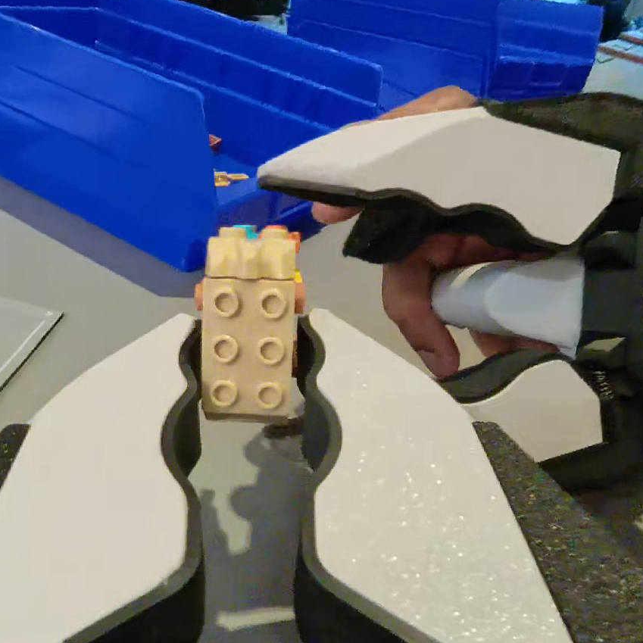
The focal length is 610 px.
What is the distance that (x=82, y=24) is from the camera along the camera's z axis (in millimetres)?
531

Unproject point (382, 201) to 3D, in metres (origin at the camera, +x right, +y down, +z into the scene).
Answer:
(0.013, -0.027, 0.147)

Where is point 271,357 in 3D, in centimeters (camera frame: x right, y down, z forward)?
(-0.9, 0.7, 10.5)

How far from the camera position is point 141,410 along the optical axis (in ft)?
0.308

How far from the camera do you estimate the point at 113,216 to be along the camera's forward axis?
1.173ft

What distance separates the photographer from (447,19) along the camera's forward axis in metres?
0.625

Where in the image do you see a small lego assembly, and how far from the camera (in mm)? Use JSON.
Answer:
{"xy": [248, 346], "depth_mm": 105}

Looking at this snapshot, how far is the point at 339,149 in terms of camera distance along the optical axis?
0.144m

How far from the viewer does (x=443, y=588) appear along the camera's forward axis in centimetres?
6.9

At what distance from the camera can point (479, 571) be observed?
0.072m

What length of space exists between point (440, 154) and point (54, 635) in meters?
0.127

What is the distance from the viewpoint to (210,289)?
104 mm
